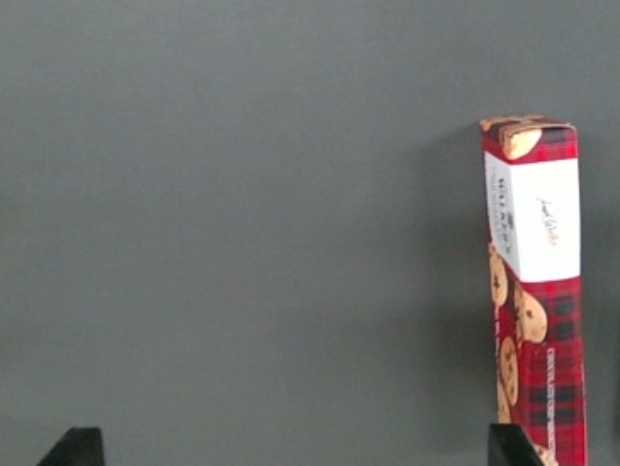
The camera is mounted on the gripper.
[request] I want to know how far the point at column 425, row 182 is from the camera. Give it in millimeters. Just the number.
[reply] 471
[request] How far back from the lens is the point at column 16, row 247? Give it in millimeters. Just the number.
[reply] 511
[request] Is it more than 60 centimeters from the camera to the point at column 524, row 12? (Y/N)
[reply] N.
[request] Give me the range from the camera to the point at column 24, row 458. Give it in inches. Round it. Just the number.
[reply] 22
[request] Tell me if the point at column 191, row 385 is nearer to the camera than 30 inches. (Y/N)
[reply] Y.
